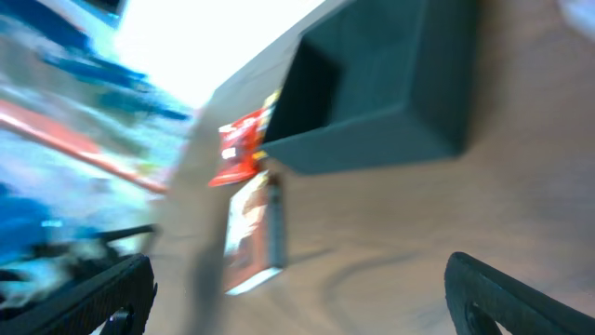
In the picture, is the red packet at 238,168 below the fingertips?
No.
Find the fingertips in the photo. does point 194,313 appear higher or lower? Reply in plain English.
Point 194,313 is lower in the photo.
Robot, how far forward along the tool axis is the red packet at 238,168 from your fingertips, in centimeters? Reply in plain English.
Projected onto the approach axis, the distance from the fingertips to the red packet at 238,168 comes to 37.7 cm.
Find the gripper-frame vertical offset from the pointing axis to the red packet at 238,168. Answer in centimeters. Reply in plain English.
In the end effector's frame, the vertical correction needed to align with the red packet at 238,168 is 13.9 cm down.
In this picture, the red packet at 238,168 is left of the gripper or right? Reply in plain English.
The lateral correction needed for the red packet at 238,168 is to the left.
